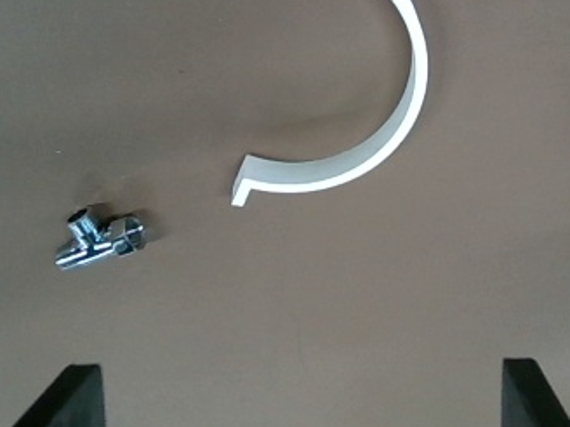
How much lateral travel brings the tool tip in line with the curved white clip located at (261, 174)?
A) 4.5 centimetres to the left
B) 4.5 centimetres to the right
A) 4.5 centimetres to the left
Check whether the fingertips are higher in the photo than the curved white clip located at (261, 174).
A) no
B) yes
A) no
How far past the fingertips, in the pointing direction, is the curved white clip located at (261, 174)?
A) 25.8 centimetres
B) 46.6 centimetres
A) 25.8 centimetres
